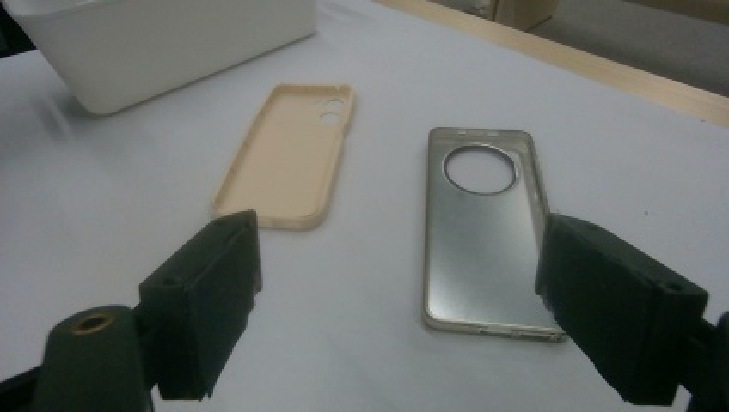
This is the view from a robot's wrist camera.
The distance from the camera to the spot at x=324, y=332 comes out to 203 millimeters.
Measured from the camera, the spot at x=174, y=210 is 267 millimeters away.
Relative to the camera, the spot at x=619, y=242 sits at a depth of 78 millimeters.
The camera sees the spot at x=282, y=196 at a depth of 271 millimeters.
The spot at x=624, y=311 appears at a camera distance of 69 millimeters.
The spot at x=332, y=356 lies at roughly 194 millimeters from the camera.
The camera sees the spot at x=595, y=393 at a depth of 174 millimeters.
